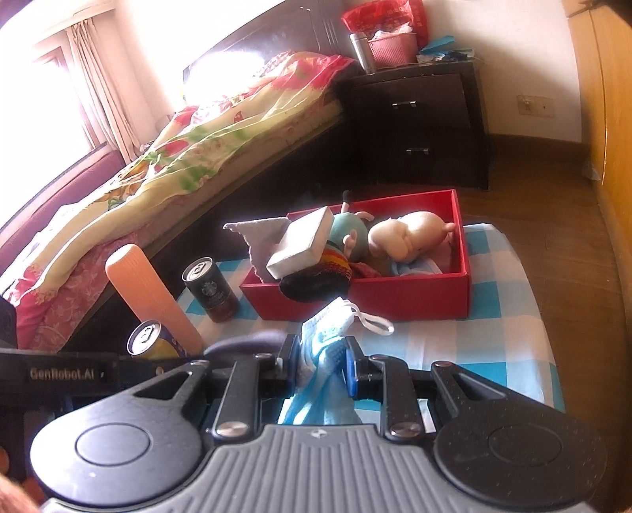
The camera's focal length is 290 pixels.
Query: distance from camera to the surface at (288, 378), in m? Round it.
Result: 0.09 metres, roughly.
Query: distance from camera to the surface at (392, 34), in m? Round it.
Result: 0.82 metres, roughly.
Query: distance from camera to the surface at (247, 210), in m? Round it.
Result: 0.79 metres, roughly.
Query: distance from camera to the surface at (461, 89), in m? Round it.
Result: 0.71 metres, roughly.
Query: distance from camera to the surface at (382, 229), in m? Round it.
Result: 0.34 metres, roughly.
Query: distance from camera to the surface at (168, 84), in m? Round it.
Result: 2.01 metres, roughly.
